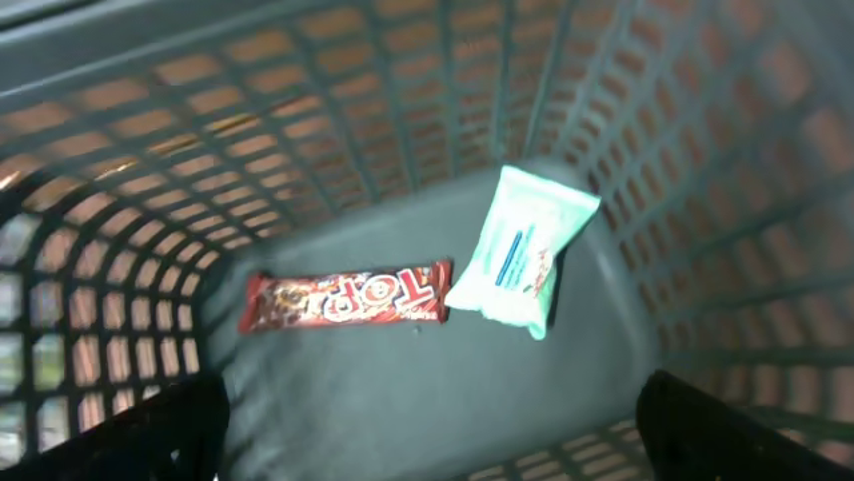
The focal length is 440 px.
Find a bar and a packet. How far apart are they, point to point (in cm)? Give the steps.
Bar: pixel (344, 297), depth ≈ 35.9 cm
Packet: pixel (523, 250), depth ≈ 34.9 cm
Difference across the image ≈ 15.1 cm
Depth difference = 35.9 - 34.9 = 1.0 cm
Total distance = √(difference across the image² + depth difference²) = √(15.1² + 1.0²) = 15.1 cm
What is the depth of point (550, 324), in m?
0.355
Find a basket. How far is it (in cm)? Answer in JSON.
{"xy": [402, 80], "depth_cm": 25.0}
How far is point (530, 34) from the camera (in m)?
0.246
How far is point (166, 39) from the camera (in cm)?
18.1
